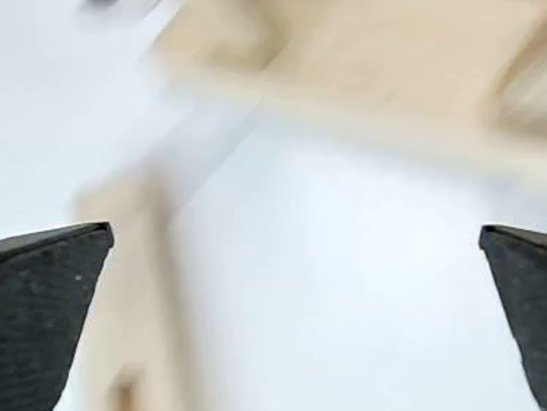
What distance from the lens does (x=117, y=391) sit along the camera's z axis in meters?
0.169

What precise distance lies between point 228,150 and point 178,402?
0.374ft

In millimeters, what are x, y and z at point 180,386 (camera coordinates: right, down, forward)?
(-35, 68, 168)

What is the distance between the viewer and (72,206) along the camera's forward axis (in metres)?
0.221

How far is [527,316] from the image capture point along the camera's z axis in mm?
80

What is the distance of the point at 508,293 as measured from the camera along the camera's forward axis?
0.286 ft

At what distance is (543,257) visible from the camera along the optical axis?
0.242 ft

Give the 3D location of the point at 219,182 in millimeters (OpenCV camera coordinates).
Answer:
(-26, -11, 210)

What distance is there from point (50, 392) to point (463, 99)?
0.613 feet

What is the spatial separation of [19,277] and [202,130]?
0.166 meters

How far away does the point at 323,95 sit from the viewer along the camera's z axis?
214mm

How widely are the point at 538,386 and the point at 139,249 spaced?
0.535 ft

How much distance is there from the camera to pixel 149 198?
0.214 metres

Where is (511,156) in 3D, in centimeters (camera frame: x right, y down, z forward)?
(9.8, -2.0, 17.9)

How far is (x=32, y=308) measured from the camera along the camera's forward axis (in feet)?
0.239

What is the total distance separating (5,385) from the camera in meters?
0.067

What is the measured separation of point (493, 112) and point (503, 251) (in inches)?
4.78
